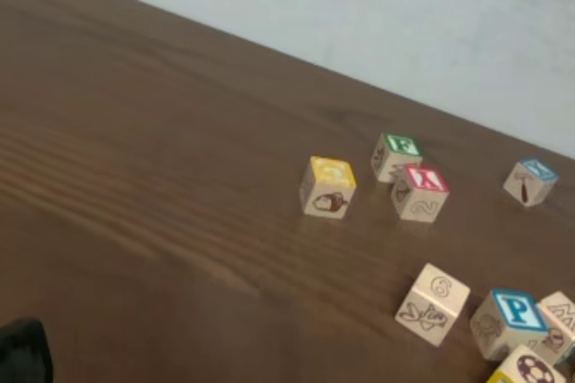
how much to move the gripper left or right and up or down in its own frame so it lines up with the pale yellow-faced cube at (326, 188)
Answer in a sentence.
The in-plane displacement from the gripper axis to the pale yellow-faced cube at (326, 188) amounts to 0.6 cm right and 11.8 cm down.
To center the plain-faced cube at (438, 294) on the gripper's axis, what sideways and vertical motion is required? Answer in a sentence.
To line the gripper up with the plain-faced cube at (438, 294) in its own frame, it should move 7.0 cm right and 14.2 cm down.
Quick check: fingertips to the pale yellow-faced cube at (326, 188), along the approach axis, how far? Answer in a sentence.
Only counting the approach direction, the pale yellow-faced cube at (326, 188) is forward of the fingertip plane by 26.5 cm.
